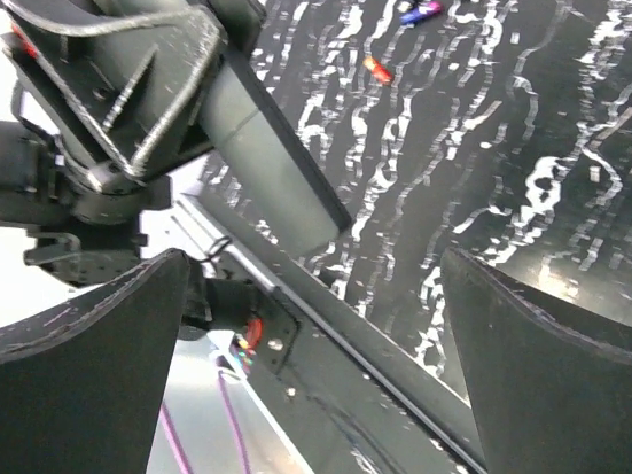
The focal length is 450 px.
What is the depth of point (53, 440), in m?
0.074
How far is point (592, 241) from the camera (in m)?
0.310
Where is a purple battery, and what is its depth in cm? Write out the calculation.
Pixel: (432, 8)
Opposite edges: (400, 22), (439, 4)
Size in the image = √((439 - 400)² + (22 - 4)²) = 43 px
True size ≈ 4.4 cm
Depth = focal length · true size / size in the image = 450 · 4.4 / 43 = 46.0 cm
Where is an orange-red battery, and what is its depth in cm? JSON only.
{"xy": [383, 77], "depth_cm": 48.1}
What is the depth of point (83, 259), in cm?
30.4
